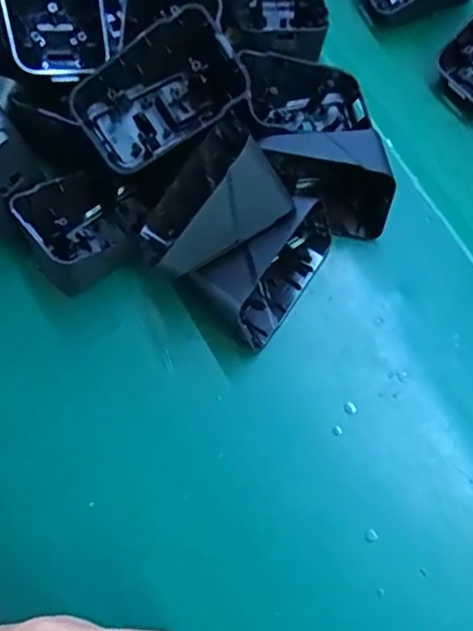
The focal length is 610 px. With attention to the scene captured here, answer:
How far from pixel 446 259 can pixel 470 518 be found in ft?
0.42

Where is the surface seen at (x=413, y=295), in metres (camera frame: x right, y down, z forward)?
(0.088, -0.010, 0.300)

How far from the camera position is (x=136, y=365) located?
0.973 feet

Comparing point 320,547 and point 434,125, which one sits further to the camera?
point 434,125

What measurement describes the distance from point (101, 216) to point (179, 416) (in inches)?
4.37

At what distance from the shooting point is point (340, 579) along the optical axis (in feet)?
0.84

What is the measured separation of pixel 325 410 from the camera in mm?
281

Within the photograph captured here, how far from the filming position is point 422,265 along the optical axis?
306 mm

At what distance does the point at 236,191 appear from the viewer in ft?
0.82

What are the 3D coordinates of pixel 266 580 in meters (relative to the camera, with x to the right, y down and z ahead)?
(0.013, 0.114, 0.254)

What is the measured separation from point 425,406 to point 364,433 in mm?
32

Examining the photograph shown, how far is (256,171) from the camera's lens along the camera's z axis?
0.25m

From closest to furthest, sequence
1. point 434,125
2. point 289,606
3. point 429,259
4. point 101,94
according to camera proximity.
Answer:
point 289,606
point 101,94
point 429,259
point 434,125

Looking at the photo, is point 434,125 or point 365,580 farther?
point 434,125

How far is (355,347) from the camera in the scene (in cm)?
29.0

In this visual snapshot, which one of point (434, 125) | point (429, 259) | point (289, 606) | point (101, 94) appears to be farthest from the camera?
point (434, 125)

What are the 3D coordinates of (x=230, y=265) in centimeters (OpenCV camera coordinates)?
(-0.3, -2.2, 27.4)

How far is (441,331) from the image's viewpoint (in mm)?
292

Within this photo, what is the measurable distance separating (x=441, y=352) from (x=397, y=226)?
0.07 meters

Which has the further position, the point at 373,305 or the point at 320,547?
the point at 373,305

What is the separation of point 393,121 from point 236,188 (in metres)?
0.14

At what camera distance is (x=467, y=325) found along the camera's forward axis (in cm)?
29.4

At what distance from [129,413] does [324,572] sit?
115 millimetres
